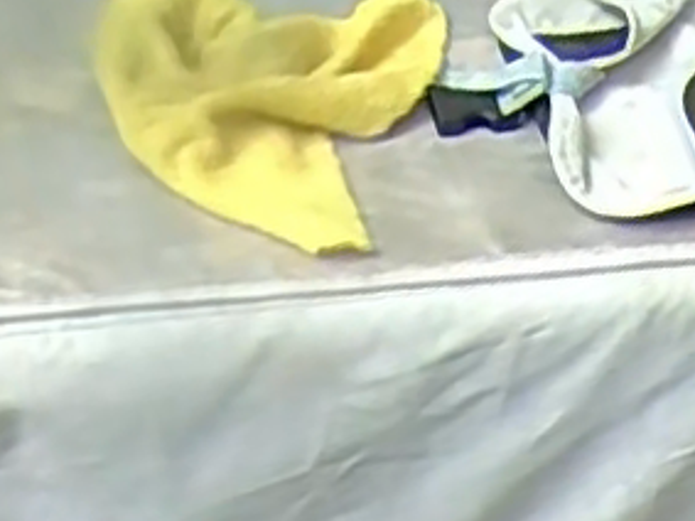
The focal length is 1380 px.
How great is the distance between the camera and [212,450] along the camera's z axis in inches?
23.32

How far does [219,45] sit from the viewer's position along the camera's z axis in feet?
2.279

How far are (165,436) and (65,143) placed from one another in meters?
0.165

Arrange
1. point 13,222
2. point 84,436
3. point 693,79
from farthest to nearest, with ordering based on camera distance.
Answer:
point 693,79 → point 13,222 → point 84,436

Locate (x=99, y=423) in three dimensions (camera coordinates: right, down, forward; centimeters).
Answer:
(-10.4, 6.8, 57.5)

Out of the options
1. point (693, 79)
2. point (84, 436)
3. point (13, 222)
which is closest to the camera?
point (84, 436)

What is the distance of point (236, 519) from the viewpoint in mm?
617

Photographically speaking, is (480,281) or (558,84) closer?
(480,281)

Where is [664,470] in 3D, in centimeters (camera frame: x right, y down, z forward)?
(15.1, 10.0, 65.3)

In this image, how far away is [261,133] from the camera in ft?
2.095

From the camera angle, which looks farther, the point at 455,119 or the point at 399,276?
the point at 455,119

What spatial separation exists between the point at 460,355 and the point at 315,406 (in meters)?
0.067

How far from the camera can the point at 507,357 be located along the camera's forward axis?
0.595 meters

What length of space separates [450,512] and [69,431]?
0.187 meters

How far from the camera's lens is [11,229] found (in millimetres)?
623

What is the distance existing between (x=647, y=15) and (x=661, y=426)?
9.51 inches

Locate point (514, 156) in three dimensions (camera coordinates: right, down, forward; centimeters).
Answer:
(8.2, -5.1, 67.7)

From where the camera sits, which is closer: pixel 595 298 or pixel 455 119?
pixel 595 298

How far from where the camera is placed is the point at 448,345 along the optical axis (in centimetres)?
58.3

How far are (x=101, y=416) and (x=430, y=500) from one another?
163 mm

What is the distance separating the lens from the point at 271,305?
59.4 cm

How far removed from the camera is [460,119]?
2.248 ft

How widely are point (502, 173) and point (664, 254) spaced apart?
0.095m
